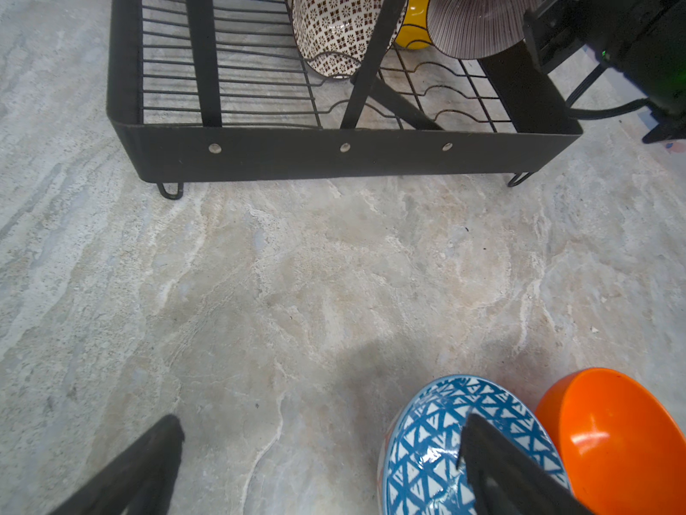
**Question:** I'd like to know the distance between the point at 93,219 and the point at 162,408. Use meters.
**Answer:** 0.141 meters

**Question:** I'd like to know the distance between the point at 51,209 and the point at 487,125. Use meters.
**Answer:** 0.462 meters

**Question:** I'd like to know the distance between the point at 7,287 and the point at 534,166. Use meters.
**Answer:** 0.463 meters

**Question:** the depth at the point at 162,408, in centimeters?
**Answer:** 17.3 centimeters

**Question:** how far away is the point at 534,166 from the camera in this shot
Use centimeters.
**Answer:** 32.7 centimeters

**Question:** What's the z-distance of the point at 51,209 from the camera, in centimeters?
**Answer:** 19.7 centimeters

